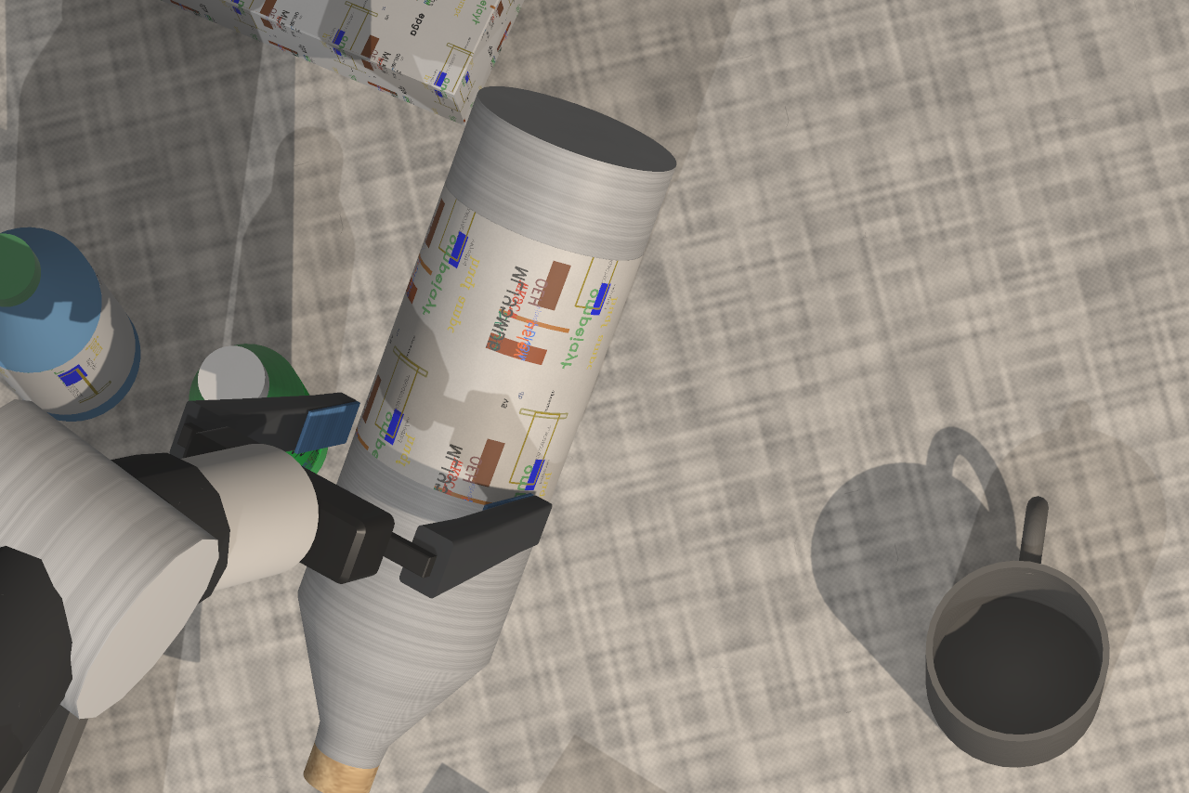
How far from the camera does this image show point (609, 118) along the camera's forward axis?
1808 mm

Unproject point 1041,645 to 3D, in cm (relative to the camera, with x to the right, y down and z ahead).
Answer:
(20.5, 11.4, 195.6)

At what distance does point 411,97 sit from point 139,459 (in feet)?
1.58

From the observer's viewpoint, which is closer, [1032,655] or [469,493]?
[469,493]

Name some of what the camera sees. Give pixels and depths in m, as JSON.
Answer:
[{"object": "mug", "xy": [1016, 657], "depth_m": 1.956}]

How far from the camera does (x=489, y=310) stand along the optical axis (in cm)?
174.8

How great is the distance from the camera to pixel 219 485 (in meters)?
1.61

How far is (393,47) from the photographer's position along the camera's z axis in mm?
1996

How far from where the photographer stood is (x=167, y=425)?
2015 mm

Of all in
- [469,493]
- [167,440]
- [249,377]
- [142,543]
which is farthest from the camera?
[167,440]

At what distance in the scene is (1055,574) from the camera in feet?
6.19

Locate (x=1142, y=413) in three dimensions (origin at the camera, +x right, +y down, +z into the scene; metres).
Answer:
(0.254, 0.008, 1.982)

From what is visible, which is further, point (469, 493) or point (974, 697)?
point (974, 697)

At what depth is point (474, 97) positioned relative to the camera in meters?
2.03

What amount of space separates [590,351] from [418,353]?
0.234 feet

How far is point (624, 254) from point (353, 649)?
0.669ft

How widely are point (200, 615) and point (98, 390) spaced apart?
0.12 meters

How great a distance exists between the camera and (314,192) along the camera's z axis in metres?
2.04
